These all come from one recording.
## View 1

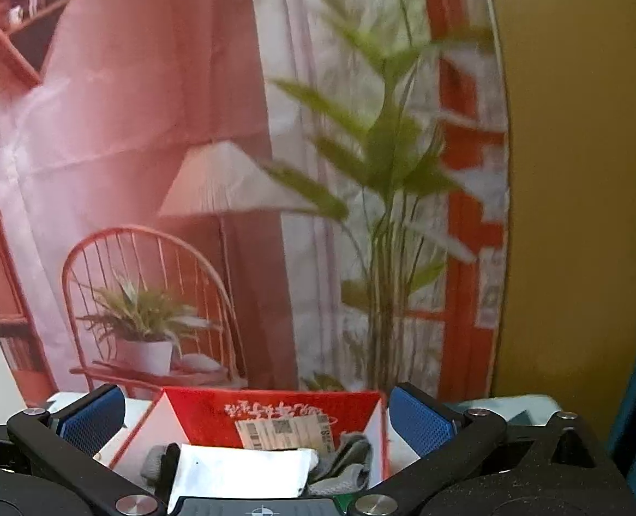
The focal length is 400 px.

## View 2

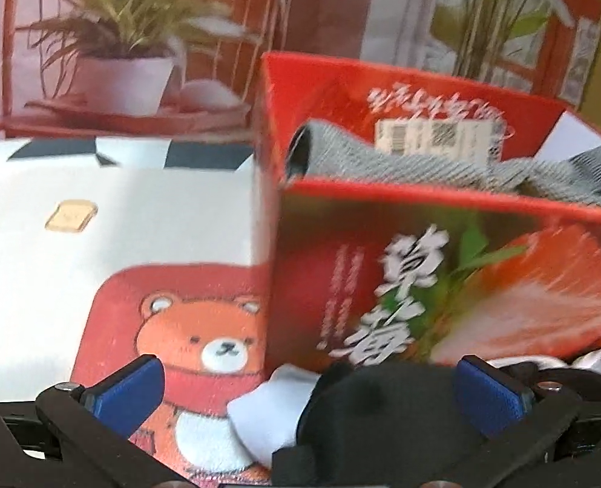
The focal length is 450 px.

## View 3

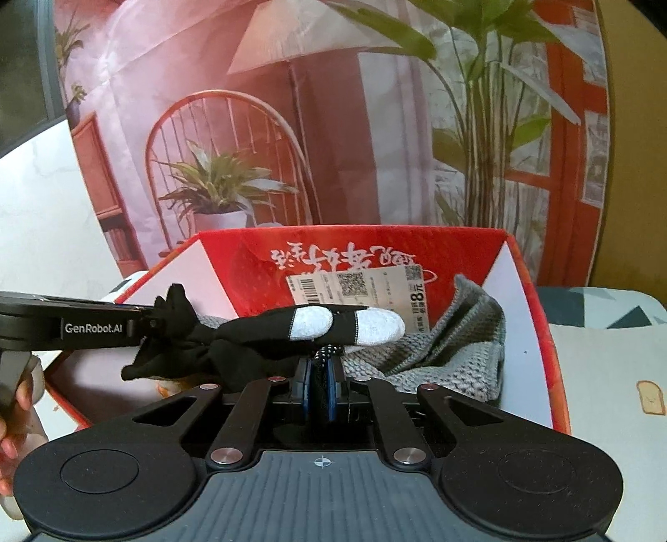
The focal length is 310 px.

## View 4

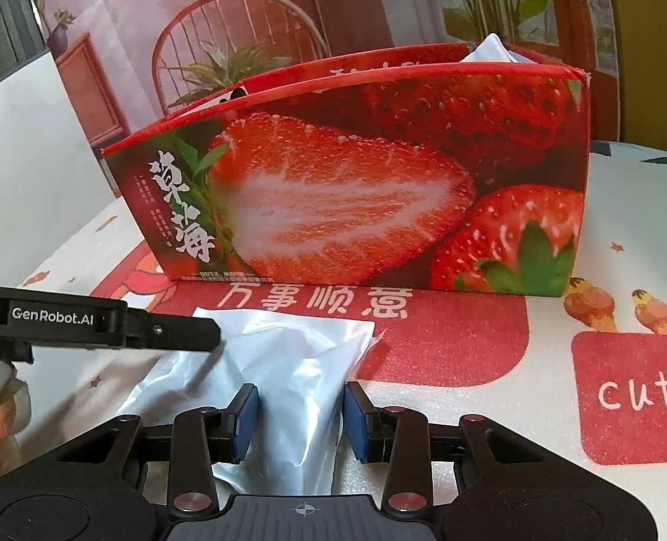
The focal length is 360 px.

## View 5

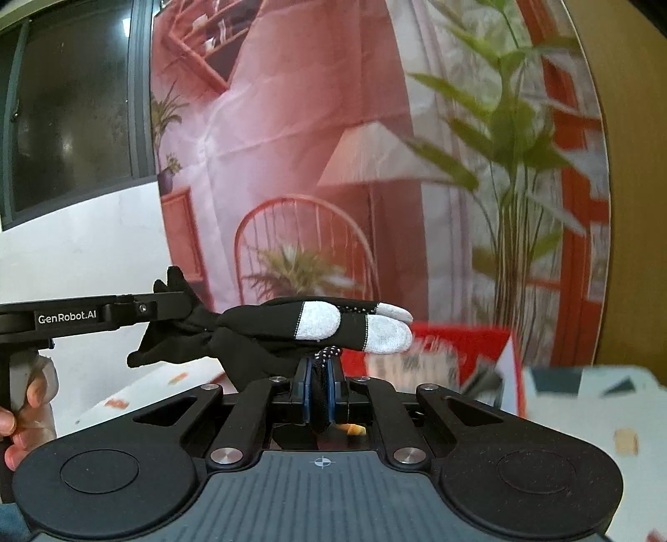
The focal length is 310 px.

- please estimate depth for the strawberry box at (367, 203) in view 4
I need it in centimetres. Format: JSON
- {"result_cm": 20.0}
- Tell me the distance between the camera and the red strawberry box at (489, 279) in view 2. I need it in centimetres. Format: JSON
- {"result_cm": 19.8}
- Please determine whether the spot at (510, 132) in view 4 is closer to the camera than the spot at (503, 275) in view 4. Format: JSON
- {"result": true}
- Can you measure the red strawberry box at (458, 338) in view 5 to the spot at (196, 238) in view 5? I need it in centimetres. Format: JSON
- {"result_cm": 85.0}
